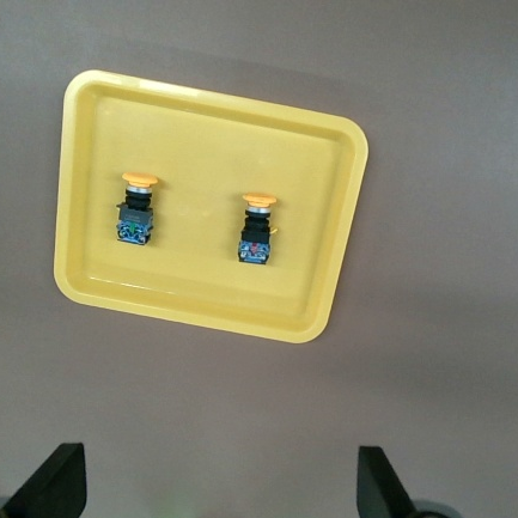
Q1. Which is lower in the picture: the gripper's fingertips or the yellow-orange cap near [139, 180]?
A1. The gripper's fingertips are lower in the picture.

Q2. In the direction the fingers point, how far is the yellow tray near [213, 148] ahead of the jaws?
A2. 39.2 cm from the fingertips.

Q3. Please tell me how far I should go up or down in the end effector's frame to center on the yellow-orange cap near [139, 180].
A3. It's 14.0 cm up in the gripper's frame.

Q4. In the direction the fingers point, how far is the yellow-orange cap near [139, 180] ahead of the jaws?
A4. 37.7 cm from the fingertips.

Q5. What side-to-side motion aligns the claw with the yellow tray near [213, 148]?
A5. Looks like 3.7 cm to the left.

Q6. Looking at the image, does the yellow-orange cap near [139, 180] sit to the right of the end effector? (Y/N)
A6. N

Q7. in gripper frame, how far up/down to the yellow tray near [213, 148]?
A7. Move 17.7 cm up.

